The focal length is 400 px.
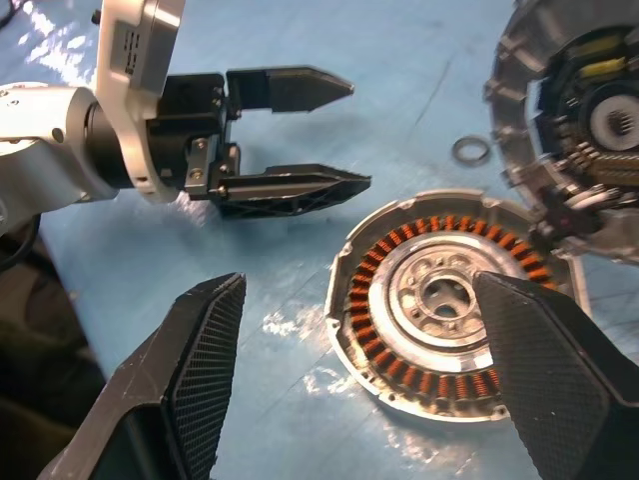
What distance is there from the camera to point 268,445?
6.71 inches

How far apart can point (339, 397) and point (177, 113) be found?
151 mm

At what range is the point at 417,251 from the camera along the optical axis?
171 mm

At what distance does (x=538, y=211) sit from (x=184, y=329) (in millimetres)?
133

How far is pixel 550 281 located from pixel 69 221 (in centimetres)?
31.0

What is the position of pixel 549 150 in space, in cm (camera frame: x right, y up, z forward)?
(8.2, 3.1, 13.6)

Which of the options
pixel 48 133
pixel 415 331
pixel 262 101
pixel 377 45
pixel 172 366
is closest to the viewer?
pixel 172 366

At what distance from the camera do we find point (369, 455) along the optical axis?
0.16 meters

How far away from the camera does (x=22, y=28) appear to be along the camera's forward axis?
496 millimetres

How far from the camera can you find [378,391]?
143mm

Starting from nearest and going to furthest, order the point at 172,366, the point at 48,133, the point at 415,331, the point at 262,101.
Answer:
the point at 172,366 < the point at 415,331 < the point at 48,133 < the point at 262,101

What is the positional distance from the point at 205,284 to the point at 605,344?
0.08 metres

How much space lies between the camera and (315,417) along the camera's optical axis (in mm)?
172

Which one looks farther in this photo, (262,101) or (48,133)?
(262,101)

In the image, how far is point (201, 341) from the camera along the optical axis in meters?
0.07

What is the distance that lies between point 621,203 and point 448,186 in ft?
0.33

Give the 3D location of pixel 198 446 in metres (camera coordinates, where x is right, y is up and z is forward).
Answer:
(-0.021, -0.037, 0.070)

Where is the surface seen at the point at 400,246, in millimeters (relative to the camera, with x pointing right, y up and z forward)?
(38, -3, 174)

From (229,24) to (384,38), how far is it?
7.03 inches

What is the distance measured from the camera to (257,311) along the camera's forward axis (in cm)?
20.8

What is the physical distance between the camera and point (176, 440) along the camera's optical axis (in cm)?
6.2

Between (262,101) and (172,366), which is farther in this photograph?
(262,101)

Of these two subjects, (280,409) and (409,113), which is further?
(409,113)
